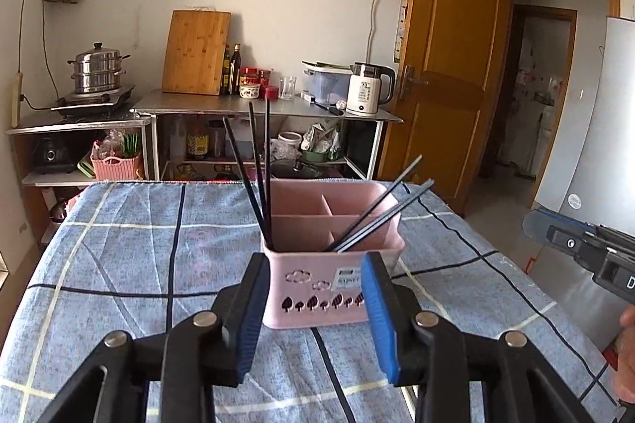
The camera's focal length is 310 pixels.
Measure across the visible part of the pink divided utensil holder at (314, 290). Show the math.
Real size: about 16.7 cm
Edges: (330, 324), (334, 182)
Apparent size = sqrt((334 - 330)^2 + (324 - 182)^2) = 142 px
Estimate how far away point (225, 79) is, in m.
1.458
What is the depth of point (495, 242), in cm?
184.9
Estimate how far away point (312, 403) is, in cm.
22.9
